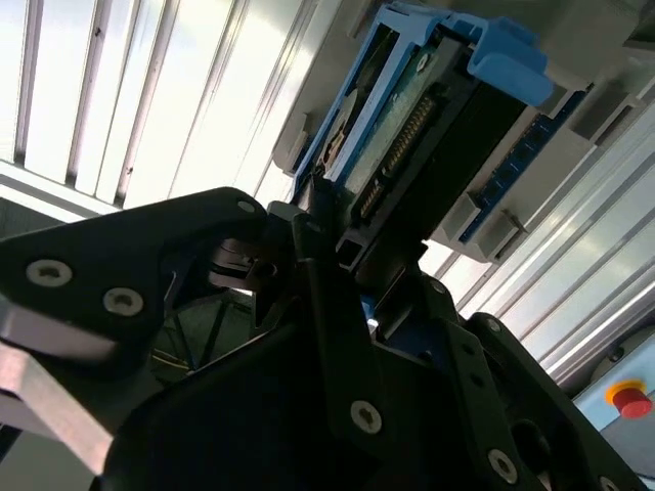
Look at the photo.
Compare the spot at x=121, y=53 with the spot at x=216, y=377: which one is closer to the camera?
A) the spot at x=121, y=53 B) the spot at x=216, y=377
B
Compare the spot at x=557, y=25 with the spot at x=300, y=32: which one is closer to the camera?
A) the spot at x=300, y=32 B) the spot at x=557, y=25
B
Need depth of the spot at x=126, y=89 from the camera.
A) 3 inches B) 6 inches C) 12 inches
C
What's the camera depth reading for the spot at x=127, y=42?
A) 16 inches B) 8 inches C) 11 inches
C
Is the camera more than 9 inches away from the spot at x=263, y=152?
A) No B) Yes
B
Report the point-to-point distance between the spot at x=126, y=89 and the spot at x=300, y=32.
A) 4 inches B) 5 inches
B
